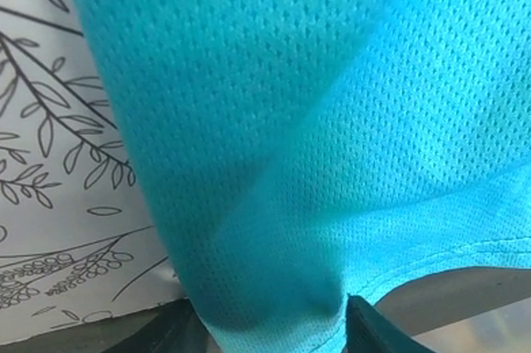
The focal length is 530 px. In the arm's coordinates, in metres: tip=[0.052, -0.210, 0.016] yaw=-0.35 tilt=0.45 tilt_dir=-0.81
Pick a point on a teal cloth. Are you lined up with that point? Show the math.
Teal cloth: pixel (367, 101)
Where the gripper would land: (272, 305)
Offset right in the picture ≈ 0.016 m
Offset up in the picture ≈ 0.076 m
Picture right, in the arm's axes = (cos(yaw), sin(yaw)) = (cos(-0.35), sin(-0.35)) = (0.939, -0.343)
Picture up, in the arm's axes = (-sin(yaw), cos(yaw)) = (0.343, 0.939)
Move = offset right × picture right + offset up × picture up = 0.016 × (0.939, -0.343) + 0.076 × (0.343, 0.939) = (0.041, 0.066) m
Goal = tip + move = (0.052, -0.210) + (0.041, 0.066) = (0.093, -0.144) m
Distance to move = √(0.041² + 0.066²) = 0.078 m
Lined up (within 0.02 m)? 0.078 ≥ 0.02, so no
